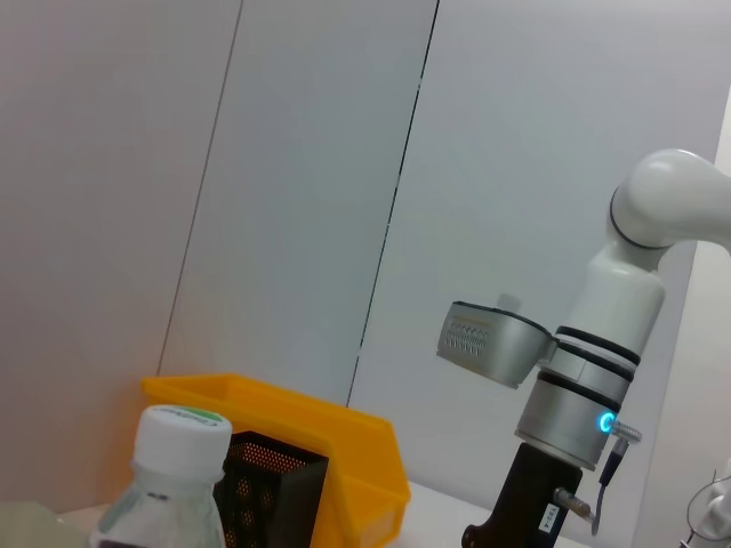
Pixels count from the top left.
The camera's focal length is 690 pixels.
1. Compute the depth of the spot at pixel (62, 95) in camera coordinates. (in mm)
About 505 millimetres.
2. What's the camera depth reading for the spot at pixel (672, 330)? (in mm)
About 866 millimetres.
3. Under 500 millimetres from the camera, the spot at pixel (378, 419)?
No.
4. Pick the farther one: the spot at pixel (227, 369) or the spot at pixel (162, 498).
The spot at pixel (227, 369).
